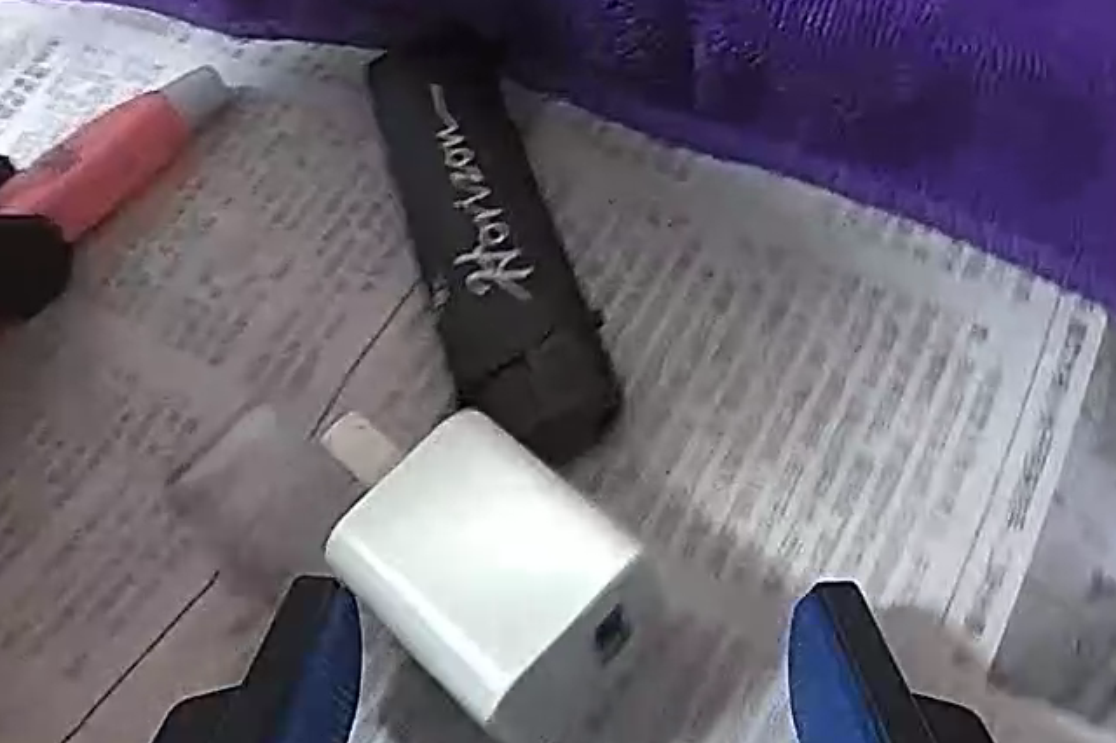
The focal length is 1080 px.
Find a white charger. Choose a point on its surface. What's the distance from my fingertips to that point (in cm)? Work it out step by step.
Where the fingertips would meet: at (586, 632), depth ~ 12.9 cm
White charger: at (520, 597), depth ~ 10.9 cm
Forward = object depth - fingertip depth = 10.9 - 12.9 = -2.0 cm
Right of the fingertips ~ -0.7 cm
Down from the fingertips ~ -1.0 cm
Total distance = sqrt(forward**2 + right**2 + down**2) = sqrt((-2.0)**2 + (-0.7)**2 + (-1.0)**2) = 2.3 cm
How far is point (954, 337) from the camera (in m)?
0.15
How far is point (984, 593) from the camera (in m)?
0.13
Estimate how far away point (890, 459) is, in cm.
13.8
